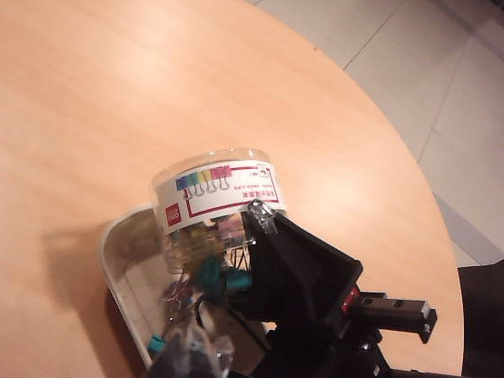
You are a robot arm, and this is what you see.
Q: Given the gripper's current pointing direction, how far ahead of the fingertips is the jar at [217, 199] (cm)? Leave out the unit.
A: 17.2
Q: State the lateral offset of the jar at [217, 199] with respect to the gripper tips. Measure in cm. Leave out the unit. Positive means right.
A: 0.4
